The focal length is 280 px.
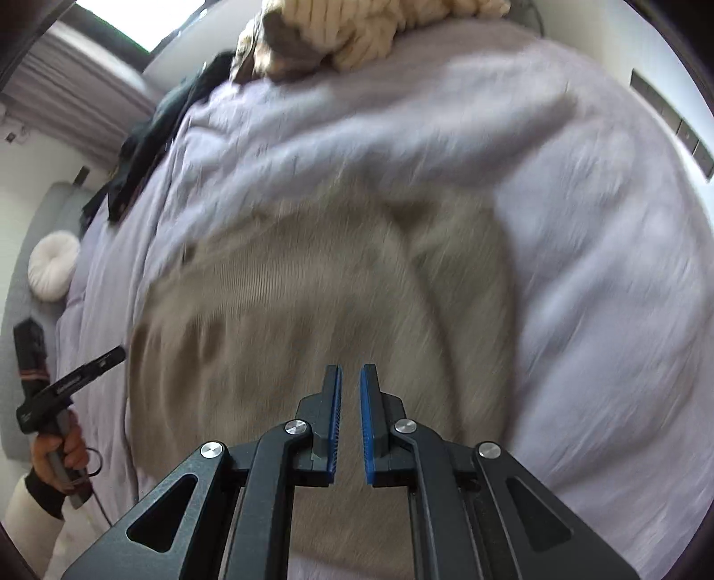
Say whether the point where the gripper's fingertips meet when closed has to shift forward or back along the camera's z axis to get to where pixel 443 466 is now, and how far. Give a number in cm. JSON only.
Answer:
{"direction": "back", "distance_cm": 7.2}

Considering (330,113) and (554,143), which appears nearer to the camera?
(554,143)

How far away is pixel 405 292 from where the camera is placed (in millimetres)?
166

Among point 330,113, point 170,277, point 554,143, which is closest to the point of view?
point 554,143

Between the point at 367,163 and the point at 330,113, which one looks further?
the point at 330,113

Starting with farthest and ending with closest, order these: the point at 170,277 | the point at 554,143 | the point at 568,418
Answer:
the point at 170,277, the point at 554,143, the point at 568,418

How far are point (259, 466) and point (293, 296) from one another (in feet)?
0.51

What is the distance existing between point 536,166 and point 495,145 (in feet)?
0.10

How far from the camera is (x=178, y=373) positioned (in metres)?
0.25

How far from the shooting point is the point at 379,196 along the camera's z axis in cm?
18.2

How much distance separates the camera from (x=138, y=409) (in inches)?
11.06

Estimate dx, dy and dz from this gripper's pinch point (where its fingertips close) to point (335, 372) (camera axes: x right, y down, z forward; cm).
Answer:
(-0.7, -0.8, -1.8)

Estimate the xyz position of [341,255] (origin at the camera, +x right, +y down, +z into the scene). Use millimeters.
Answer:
(-6, -34, 190)

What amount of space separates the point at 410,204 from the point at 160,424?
0.35m

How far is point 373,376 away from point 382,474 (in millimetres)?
48

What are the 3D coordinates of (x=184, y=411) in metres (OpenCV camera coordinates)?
(-0.173, 0.112, 0.235)

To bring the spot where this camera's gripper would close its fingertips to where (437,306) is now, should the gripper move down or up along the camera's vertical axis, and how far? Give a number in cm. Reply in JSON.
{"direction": "up", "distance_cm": 3.5}

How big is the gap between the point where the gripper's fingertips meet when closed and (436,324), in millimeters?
59

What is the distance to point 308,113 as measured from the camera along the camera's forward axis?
0.25 meters

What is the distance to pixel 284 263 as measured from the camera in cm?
21.5

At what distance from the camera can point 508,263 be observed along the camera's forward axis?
5.19 inches

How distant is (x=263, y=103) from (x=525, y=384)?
1.595 ft

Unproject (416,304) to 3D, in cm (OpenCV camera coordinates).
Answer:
(4.0, 0.1, 16.1)

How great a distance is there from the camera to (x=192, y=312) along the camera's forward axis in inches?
10.22

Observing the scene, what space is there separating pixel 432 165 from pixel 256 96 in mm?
400

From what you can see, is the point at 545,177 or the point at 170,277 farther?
the point at 170,277

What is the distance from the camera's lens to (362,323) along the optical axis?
17.4 cm
